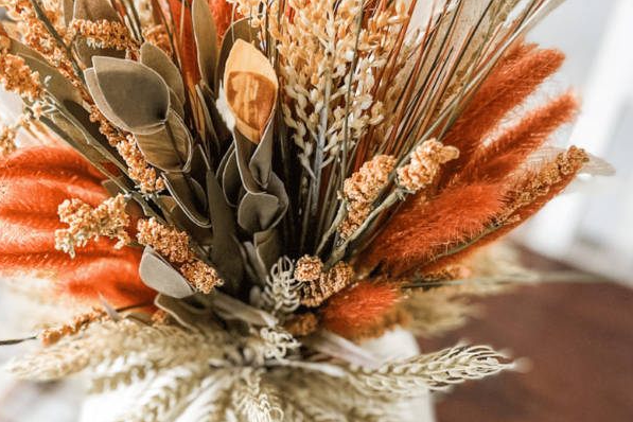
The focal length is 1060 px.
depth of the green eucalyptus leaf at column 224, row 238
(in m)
0.598
